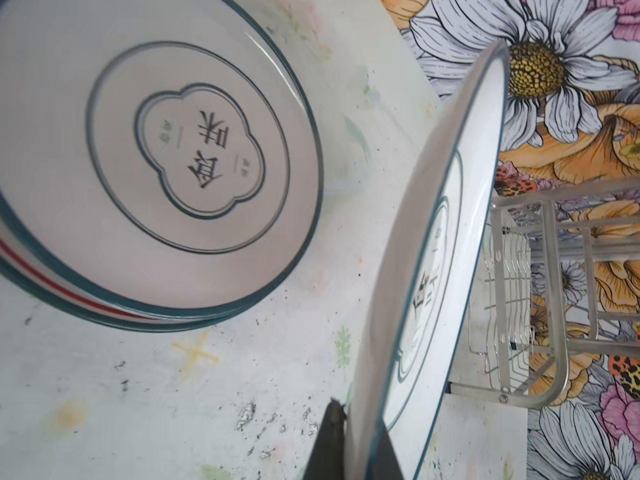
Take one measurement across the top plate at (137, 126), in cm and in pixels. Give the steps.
Actual size ≈ 16.8 cm
Edge pixels: (25, 245), (254, 23)
Size in the image = √((254 − 25)² + (245 − 23)²) = 319 px
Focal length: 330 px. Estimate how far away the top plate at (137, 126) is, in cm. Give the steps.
Distance from the camera = focal length × actual size / size in the image = 330 × 16.8 / 319 = 17.4 cm
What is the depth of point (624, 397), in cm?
70.3
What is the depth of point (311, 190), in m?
0.24
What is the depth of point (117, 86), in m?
0.16
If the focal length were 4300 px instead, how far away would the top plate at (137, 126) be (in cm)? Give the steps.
Distance from the camera = focal length × actual size / size in the image = 4300 × 16.8 / 319 = 226.5 cm
